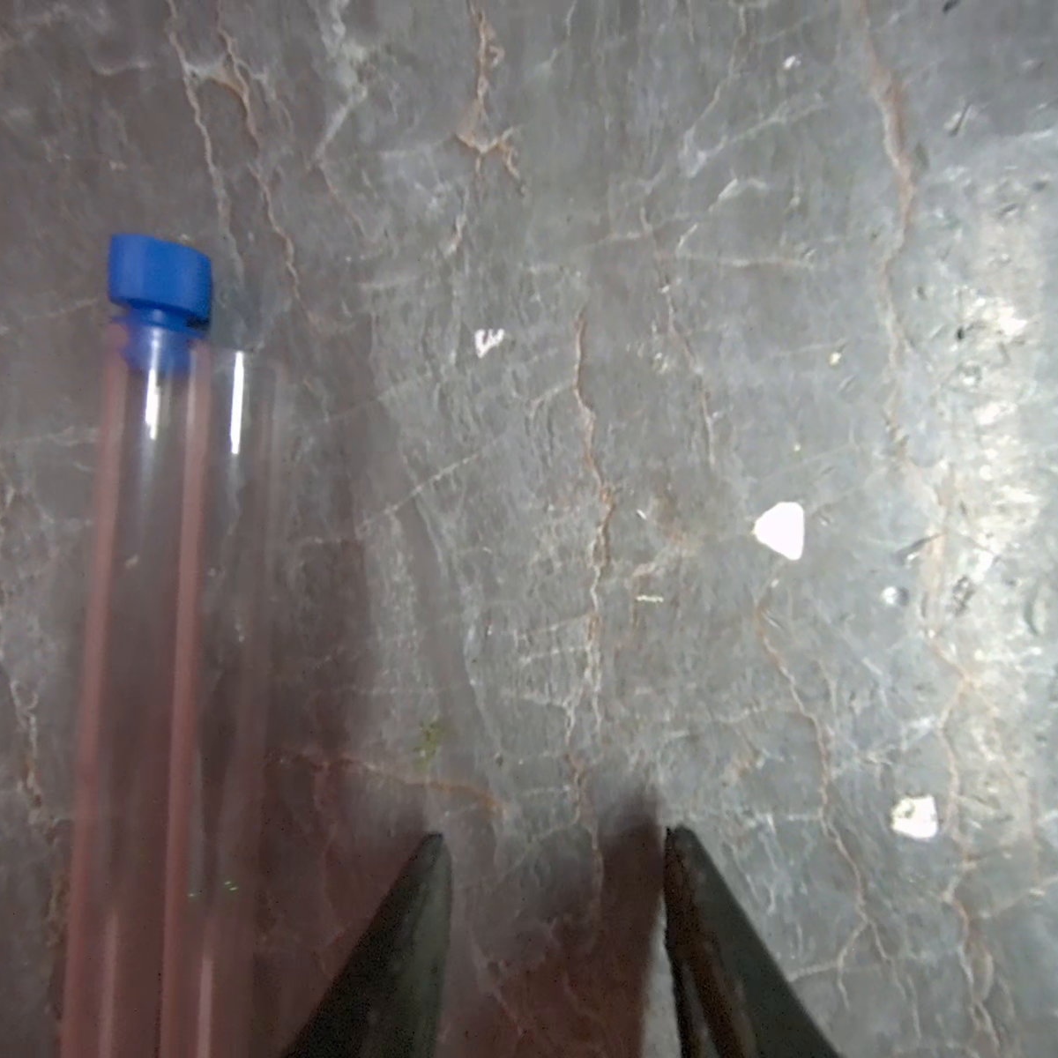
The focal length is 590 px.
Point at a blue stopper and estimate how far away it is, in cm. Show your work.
Location: (160, 275)
Endpoints: (152, 309), (171, 242)
Size in pixels = √((171 - 152)² + (309 - 242)²) = 70 px
Physical size ≈ 1.1 cm
Distance = focal length × physical size / size in pixels = 590 × 1.1 / 70 = 9.3 cm
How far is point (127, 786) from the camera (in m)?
0.116
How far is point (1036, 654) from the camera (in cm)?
9.5
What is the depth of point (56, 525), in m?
0.118
